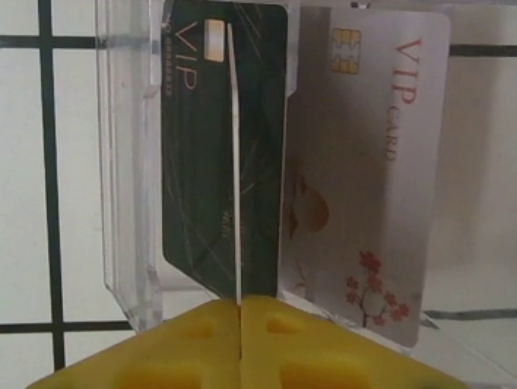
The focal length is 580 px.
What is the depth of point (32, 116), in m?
0.184
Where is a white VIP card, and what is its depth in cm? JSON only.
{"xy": [367, 103], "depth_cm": 14.5}
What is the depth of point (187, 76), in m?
0.153
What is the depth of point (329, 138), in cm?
15.5
